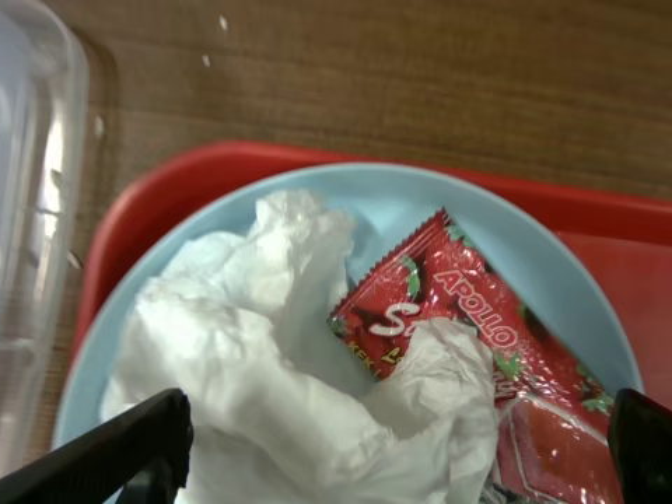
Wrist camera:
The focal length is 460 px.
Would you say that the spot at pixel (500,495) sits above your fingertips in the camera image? no
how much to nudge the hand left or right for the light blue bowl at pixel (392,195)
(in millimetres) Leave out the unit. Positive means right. -3
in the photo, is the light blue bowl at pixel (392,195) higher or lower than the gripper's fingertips higher
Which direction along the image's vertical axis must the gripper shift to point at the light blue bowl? up
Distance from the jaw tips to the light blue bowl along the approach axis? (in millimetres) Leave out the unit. 78
